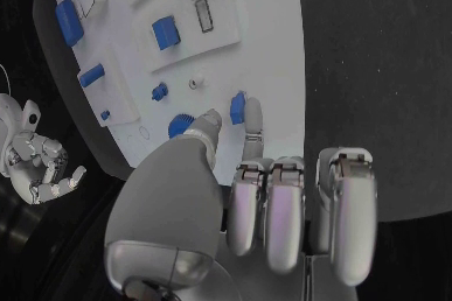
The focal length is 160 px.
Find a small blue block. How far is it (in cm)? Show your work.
Position in the image: (166, 34)
Edges: (162, 19), (170, 46)
Apparent size = sqrt((170 - 162)^2 + (46 - 19)^2) = 28 px
Actual size ≈ 2.1 cm
Depth = focal length * actual size / apparent size = 160 * 2.1 / 28 = 12.0 cm
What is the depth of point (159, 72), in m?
0.18
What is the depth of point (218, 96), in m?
0.17
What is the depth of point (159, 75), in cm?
18.1
